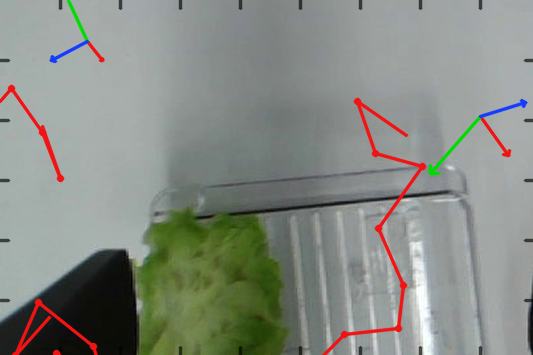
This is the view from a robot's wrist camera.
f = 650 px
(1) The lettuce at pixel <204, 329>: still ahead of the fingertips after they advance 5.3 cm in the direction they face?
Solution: yes
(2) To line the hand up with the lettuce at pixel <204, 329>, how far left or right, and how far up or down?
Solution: 5.3 cm left and 11.3 cm down
